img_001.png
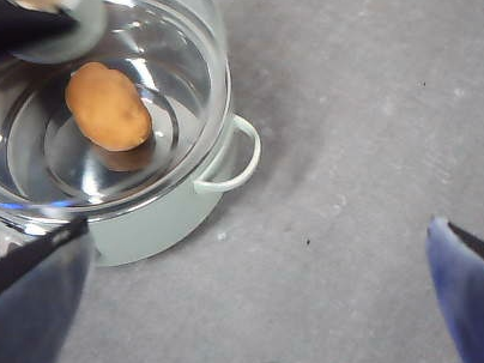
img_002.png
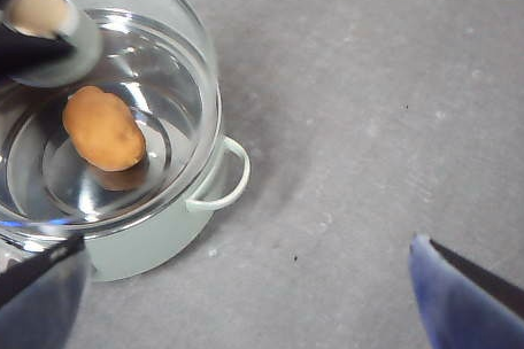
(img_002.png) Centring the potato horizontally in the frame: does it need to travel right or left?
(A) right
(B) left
A
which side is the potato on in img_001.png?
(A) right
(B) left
B
